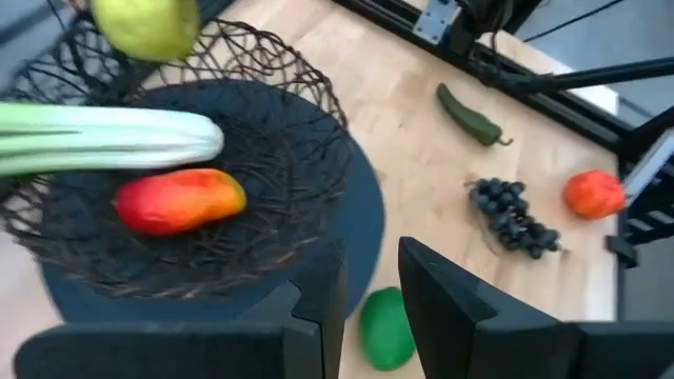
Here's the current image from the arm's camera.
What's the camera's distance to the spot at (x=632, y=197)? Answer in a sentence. In this image, the depth of the spot at (x=632, y=197) is roughly 0.573 metres.
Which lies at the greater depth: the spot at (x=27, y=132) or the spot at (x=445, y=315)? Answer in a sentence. When the spot at (x=27, y=132) and the spot at (x=445, y=315) are compared by camera distance, the farther is the spot at (x=27, y=132).
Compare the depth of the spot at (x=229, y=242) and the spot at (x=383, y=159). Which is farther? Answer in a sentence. In terms of distance to the camera, between the spot at (x=229, y=242) and the spot at (x=383, y=159) the larger belongs to the spot at (x=383, y=159).
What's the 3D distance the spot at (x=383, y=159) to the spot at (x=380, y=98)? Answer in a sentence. Taking depth into account, the spot at (x=383, y=159) and the spot at (x=380, y=98) are 0.114 metres apart.
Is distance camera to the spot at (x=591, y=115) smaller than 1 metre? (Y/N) Y.
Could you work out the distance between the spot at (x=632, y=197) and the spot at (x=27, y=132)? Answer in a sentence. Going straight from the spot at (x=632, y=197) to the spot at (x=27, y=132) covers 0.800 metres.
